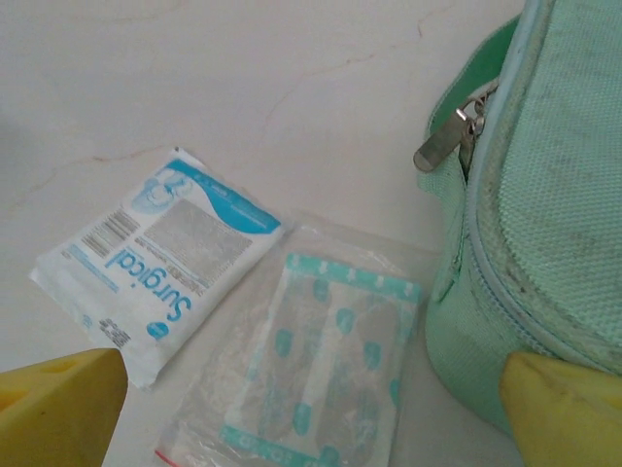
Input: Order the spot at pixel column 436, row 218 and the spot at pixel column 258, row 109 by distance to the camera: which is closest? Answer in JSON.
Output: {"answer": "spot at pixel column 436, row 218"}
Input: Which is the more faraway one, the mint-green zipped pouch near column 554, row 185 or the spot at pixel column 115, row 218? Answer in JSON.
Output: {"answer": "spot at pixel column 115, row 218"}
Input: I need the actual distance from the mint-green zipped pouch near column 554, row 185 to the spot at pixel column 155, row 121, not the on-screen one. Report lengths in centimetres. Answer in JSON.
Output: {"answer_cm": 24.3}
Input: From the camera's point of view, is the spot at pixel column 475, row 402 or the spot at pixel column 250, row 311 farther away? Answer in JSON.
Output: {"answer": "spot at pixel column 250, row 311"}
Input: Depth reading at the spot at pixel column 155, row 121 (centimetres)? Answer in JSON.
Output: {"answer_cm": 26.1}
